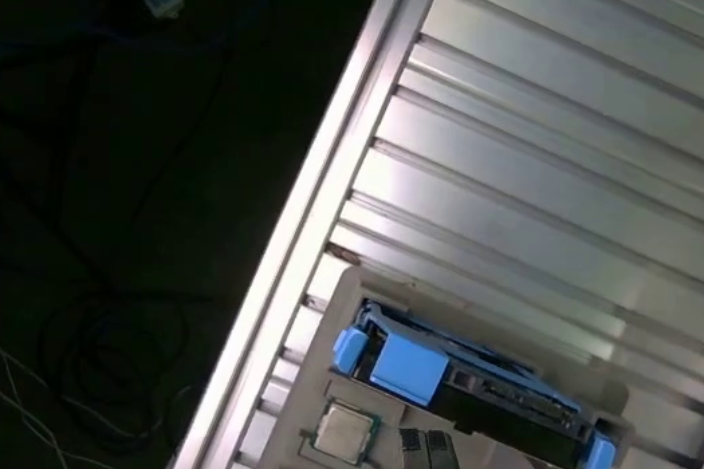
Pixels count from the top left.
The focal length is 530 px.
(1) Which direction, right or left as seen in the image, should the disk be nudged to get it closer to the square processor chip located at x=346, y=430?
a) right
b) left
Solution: b
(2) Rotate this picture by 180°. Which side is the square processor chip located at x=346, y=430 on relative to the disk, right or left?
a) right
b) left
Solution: a
